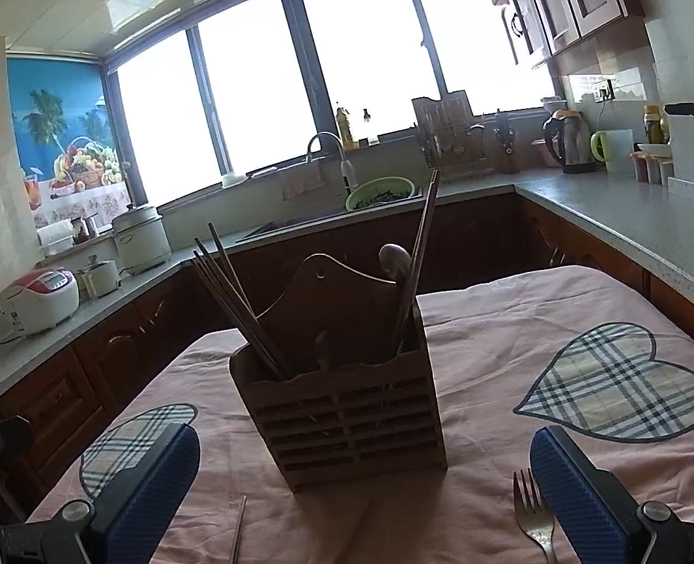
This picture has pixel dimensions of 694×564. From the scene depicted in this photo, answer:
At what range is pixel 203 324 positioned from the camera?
5.552 feet

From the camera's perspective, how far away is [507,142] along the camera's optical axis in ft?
5.09

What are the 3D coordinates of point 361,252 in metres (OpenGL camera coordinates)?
(0.052, 0.108, -1.449)

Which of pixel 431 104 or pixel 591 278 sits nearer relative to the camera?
pixel 591 278

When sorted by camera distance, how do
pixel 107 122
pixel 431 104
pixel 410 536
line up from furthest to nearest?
pixel 107 122 → pixel 431 104 → pixel 410 536

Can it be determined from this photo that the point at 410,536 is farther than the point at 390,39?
No

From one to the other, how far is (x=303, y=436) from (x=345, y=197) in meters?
1.69

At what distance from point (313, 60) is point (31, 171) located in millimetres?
1524

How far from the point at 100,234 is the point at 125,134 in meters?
0.74

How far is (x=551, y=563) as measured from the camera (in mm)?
172

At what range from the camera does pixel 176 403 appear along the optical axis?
19.83 inches

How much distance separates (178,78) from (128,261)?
1145 mm

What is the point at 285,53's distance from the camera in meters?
1.87

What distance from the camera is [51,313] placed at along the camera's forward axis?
1068mm

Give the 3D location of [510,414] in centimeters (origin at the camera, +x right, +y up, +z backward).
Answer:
(14.5, -11.6, -32.2)

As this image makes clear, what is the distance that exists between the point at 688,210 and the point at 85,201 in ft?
7.93

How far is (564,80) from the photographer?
1580mm

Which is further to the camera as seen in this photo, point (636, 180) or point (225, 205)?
point (225, 205)

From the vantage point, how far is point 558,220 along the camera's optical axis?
87.7cm

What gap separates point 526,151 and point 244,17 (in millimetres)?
1648

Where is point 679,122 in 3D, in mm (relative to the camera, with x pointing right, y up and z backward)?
(727, 373, -604)

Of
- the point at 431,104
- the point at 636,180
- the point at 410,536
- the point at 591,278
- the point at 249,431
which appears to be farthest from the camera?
the point at 431,104

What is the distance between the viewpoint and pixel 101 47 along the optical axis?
1.82 m
